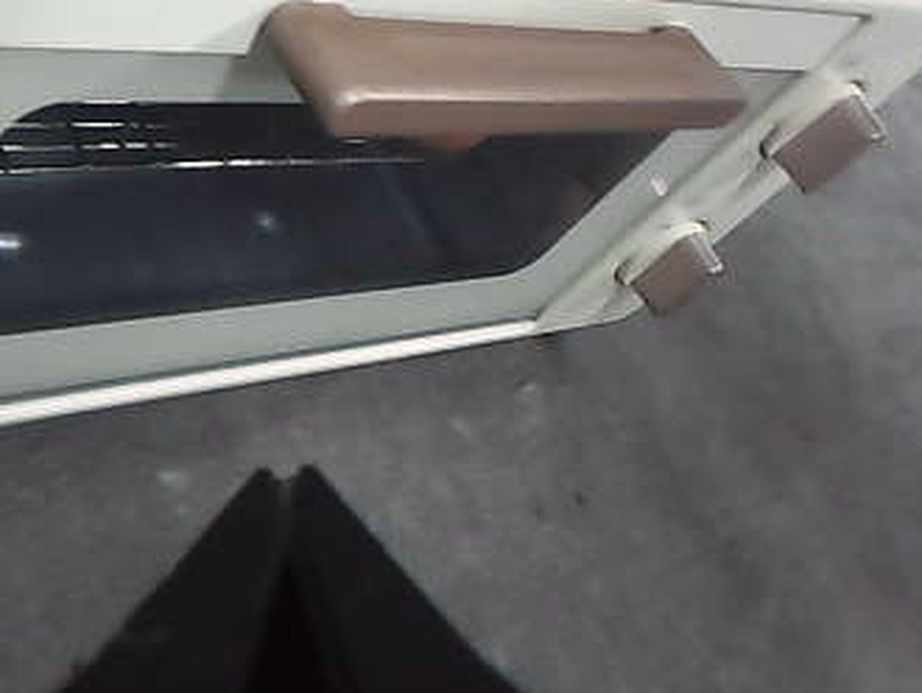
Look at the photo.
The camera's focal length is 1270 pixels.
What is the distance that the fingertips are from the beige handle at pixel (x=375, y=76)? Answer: 126 millimeters
